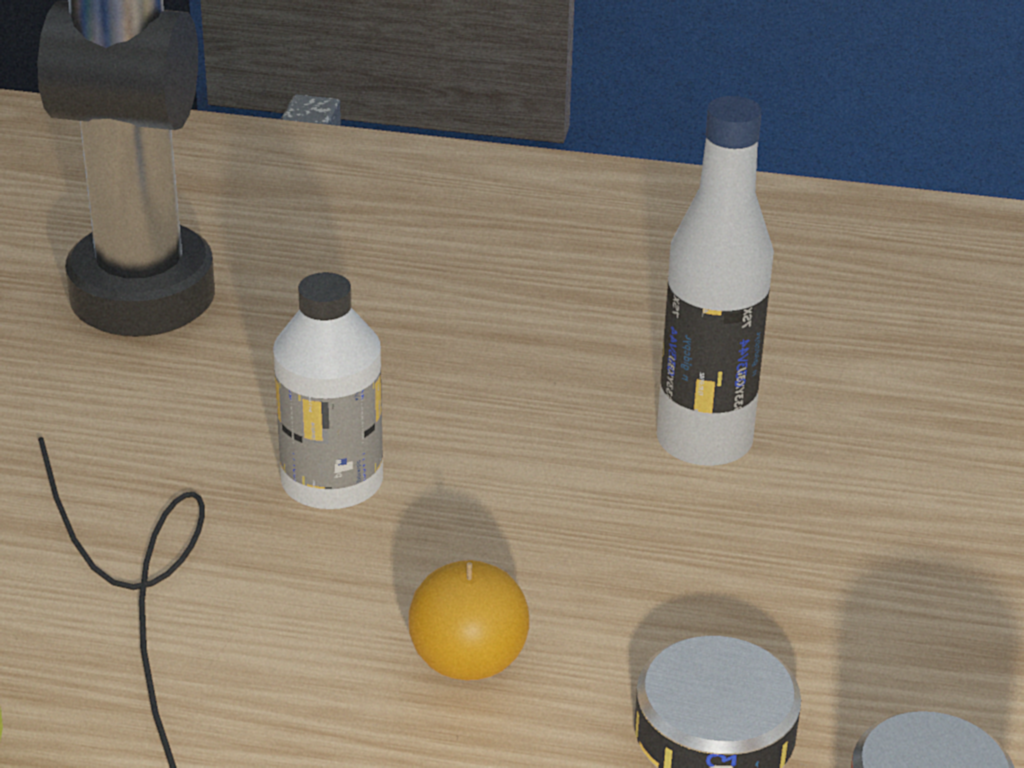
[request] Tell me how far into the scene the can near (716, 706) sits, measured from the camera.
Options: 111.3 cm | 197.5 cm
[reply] 111.3 cm
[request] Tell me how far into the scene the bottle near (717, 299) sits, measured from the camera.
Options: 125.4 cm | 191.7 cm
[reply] 125.4 cm
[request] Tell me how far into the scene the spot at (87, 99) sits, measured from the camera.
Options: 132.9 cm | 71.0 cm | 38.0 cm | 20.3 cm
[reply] 132.9 cm
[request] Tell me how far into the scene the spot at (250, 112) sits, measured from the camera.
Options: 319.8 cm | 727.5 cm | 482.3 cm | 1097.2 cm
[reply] 319.8 cm
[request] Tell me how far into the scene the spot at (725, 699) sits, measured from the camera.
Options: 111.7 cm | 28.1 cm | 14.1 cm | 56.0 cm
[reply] 111.7 cm
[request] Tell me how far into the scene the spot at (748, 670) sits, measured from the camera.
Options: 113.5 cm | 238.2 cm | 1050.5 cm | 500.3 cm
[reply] 113.5 cm
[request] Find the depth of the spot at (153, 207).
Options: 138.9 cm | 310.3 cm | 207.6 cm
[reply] 138.9 cm
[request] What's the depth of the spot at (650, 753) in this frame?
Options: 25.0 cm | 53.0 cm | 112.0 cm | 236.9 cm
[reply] 112.0 cm
